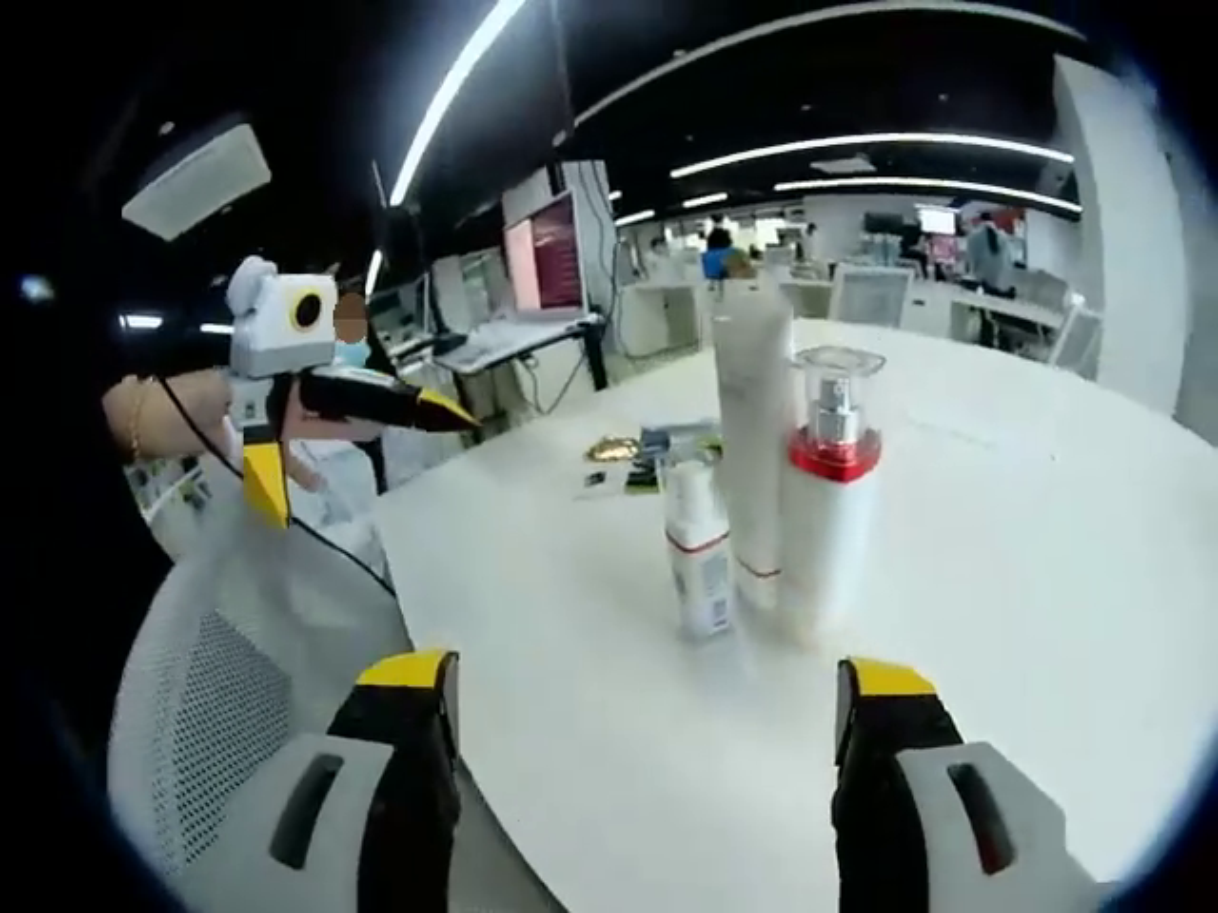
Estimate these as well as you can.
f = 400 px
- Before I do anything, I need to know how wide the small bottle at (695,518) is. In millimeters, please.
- Probably around 30 mm.
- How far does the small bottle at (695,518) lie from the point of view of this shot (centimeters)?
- Roughly 18.5 cm from the viewpoint.
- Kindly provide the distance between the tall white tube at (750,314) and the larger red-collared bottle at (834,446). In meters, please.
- About 0.071 m, straight-line.
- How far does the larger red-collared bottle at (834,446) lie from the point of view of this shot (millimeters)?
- The larger red-collared bottle at (834,446) sits about 153 mm away.
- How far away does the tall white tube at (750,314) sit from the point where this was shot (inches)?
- Close to 6.7 in.
